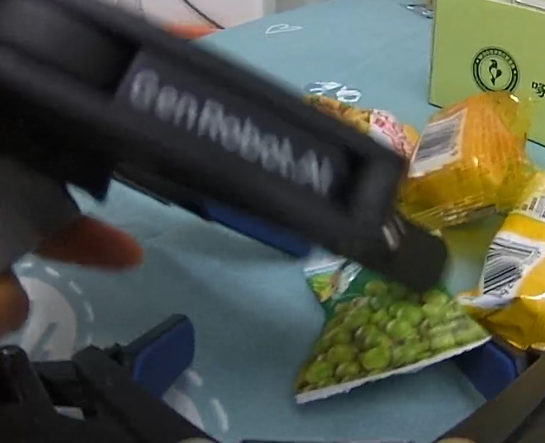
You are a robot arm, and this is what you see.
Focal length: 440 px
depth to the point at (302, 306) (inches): 6
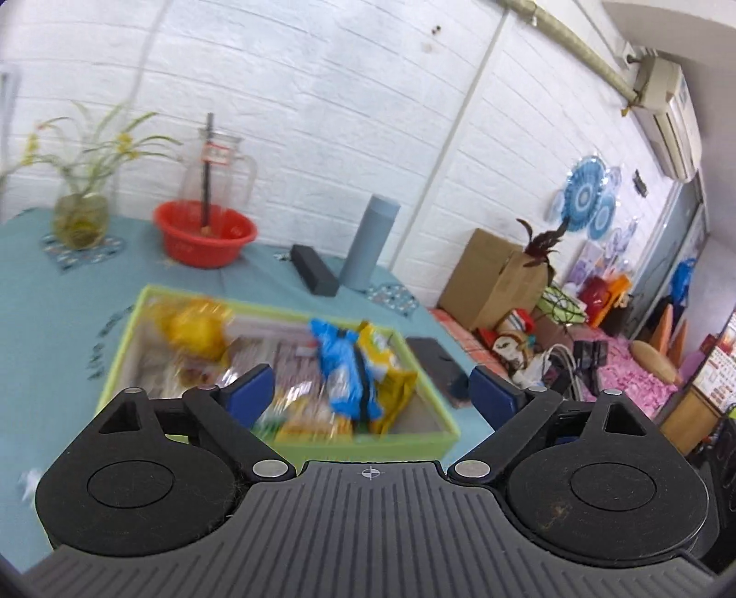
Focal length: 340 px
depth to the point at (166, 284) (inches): 17
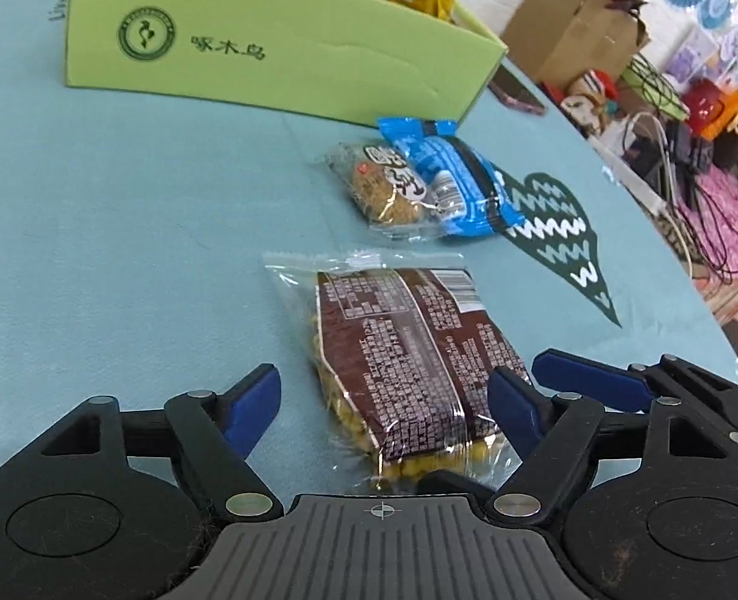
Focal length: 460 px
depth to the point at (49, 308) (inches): 6
